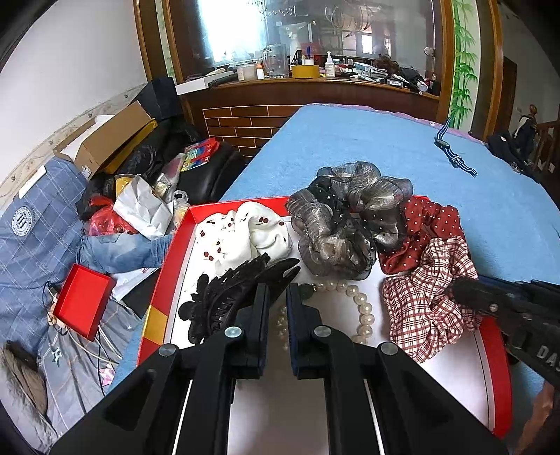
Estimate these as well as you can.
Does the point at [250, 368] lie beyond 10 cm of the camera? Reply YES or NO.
NO
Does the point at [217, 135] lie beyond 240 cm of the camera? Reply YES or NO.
NO
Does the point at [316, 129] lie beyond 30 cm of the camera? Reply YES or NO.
YES
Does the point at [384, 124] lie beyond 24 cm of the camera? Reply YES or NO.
YES
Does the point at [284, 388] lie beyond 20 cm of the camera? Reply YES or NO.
NO
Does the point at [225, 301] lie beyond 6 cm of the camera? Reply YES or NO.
YES
